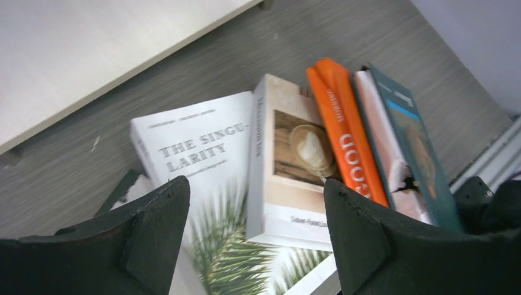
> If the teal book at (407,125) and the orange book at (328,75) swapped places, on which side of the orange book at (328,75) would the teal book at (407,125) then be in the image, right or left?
left
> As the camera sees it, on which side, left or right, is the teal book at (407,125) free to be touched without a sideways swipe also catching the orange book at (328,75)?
right
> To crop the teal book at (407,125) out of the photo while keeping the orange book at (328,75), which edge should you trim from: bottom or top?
bottom
